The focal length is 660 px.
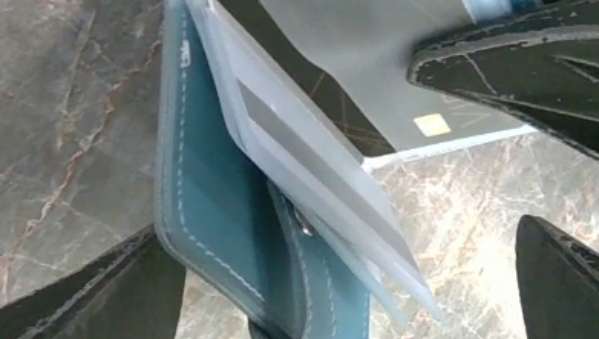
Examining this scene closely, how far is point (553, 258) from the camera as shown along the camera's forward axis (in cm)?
11.6

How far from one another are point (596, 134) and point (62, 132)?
13.8cm

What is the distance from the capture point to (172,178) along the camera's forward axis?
0.117 m

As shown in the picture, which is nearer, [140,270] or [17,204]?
[140,270]

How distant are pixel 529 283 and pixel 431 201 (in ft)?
0.382

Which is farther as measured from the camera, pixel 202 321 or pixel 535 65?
pixel 202 321

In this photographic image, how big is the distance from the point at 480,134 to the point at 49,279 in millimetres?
128

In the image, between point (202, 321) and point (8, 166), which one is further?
point (202, 321)

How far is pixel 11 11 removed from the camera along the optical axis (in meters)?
0.163

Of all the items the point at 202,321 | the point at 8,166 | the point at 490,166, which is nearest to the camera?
the point at 8,166

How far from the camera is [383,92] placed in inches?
7.12

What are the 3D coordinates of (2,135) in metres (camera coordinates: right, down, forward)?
(-0.072, -0.008, 0.167)

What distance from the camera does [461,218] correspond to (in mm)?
259

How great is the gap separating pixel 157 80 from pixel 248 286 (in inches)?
3.13

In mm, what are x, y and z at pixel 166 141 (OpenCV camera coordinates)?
(-24, -5, 123)

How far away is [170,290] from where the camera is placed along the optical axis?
138 mm

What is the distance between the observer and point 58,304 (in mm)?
98

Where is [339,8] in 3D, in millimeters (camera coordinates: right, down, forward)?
(10, -38, 153)

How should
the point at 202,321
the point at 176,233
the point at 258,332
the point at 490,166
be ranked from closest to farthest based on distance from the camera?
the point at 176,233
the point at 258,332
the point at 202,321
the point at 490,166

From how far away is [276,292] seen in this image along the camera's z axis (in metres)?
0.134

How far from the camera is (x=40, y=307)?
0.098 meters

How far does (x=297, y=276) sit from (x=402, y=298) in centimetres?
11.9
